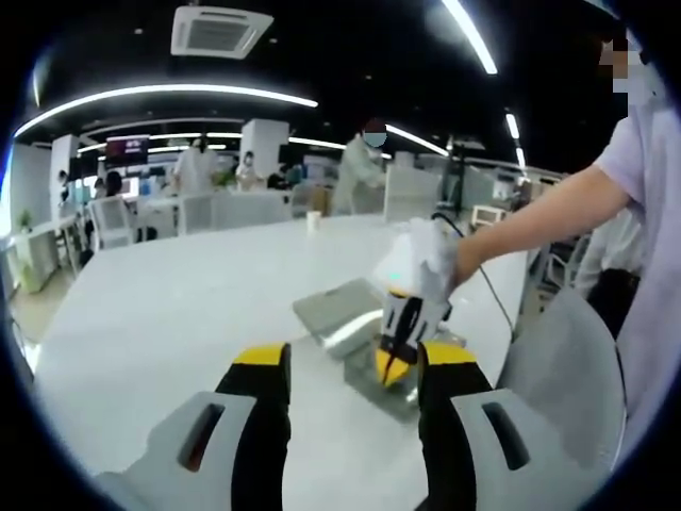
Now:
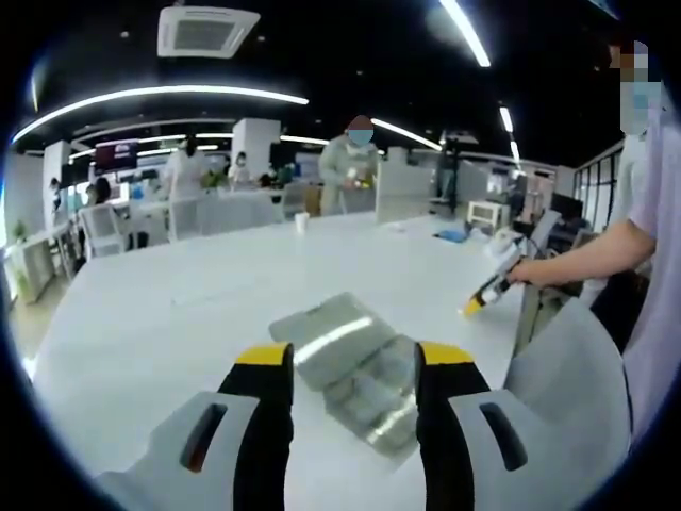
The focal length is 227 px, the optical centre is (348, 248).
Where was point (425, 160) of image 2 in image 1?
[431, 165]
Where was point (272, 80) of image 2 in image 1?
[282, 82]
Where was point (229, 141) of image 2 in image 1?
[237, 141]
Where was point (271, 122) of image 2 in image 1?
[280, 124]
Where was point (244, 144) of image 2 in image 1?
[252, 144]
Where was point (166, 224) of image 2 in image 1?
[175, 219]
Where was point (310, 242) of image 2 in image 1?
[321, 238]
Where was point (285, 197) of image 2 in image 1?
[293, 197]
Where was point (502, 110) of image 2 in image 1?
[508, 116]
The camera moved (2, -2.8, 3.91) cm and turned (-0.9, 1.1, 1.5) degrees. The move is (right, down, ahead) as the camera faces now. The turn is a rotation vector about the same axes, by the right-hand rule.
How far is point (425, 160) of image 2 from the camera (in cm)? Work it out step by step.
In image 1: (431, 165)
Lens distortion: too large to triangulate
Depth ≈ 508.4 cm
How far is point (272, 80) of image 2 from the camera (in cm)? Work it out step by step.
In image 1: (282, 82)
Lens distortion: too large to triangulate
Depth ≈ 314.8 cm
